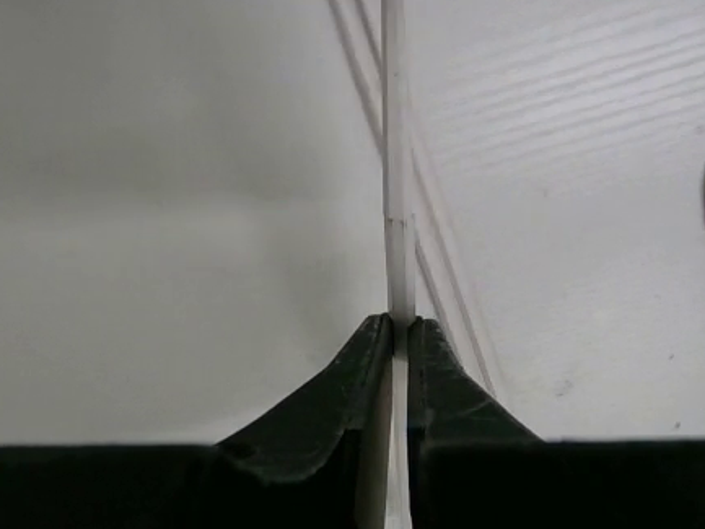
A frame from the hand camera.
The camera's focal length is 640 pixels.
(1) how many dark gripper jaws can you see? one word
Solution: two
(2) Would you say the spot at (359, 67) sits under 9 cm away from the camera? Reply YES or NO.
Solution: NO
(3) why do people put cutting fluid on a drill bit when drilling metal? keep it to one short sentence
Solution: it cools and lubricates the bit so it cuts better and lasts longer.
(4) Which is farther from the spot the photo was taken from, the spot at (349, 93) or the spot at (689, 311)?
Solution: The spot at (689, 311) is farther.
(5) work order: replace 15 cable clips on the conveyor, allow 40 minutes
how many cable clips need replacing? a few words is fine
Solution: 15 cable clips
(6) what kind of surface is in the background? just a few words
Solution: a pale, whitish surface
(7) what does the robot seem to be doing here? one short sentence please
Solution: it's gripping a thin, pale strip between its two dark jaws.
